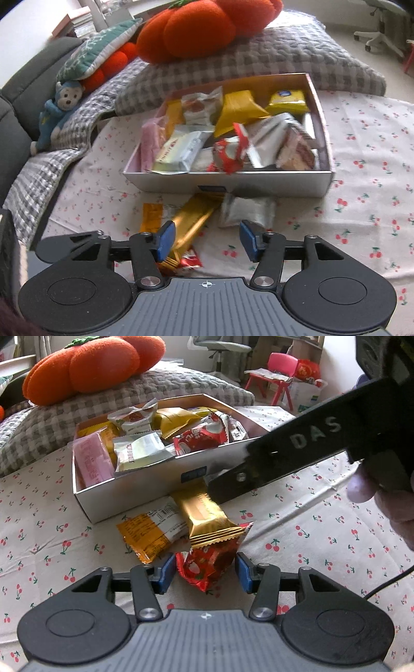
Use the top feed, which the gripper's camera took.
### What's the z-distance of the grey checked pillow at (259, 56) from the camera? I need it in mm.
301mm from the camera.

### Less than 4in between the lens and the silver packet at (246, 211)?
no

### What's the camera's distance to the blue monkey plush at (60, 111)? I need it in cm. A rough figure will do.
About 52cm.

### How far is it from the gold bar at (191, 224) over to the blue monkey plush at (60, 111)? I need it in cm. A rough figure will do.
68cm or so.

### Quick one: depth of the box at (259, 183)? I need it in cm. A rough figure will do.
About 19cm.

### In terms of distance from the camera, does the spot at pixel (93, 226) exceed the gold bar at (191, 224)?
yes

